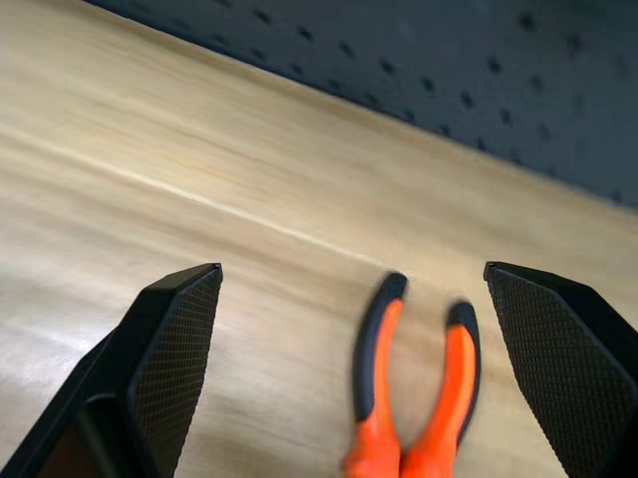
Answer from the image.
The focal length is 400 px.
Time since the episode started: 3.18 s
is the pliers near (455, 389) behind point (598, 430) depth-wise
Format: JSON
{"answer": true}
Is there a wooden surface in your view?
Yes, a light wooden surface fills much of the view.
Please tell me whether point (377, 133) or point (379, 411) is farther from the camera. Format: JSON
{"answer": "point (377, 133)"}
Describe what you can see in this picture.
Your two dark gripper fingers are over a light wooden surface, with a pair of orange and black tool handles between them and a dark perforated panel behind.
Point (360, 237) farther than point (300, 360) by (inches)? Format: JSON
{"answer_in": 1.3}
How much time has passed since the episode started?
3.18 seconds
